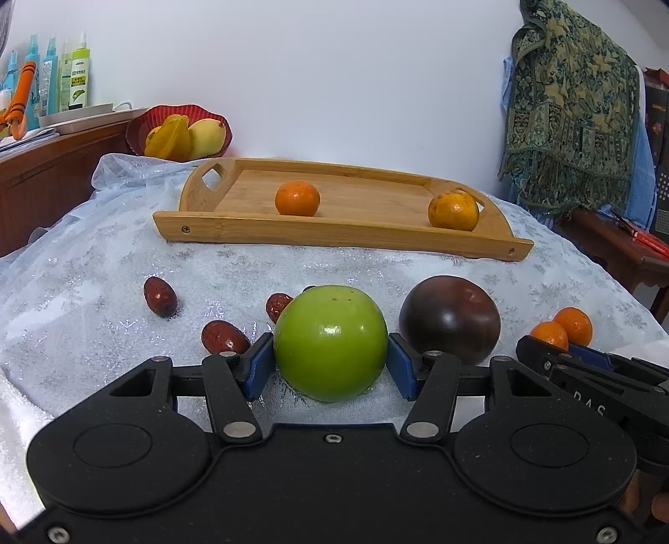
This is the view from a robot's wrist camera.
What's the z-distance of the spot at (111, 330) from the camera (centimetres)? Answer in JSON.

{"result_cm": 16.2}

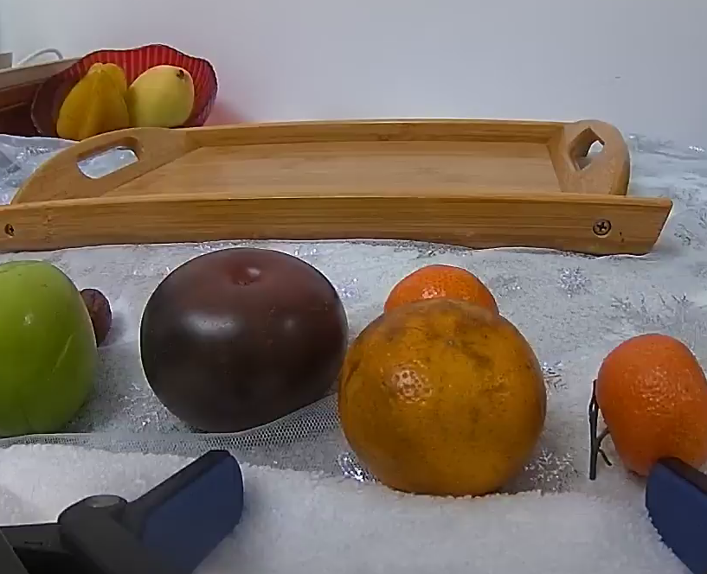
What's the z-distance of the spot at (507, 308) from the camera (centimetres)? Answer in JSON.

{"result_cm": 23.8}

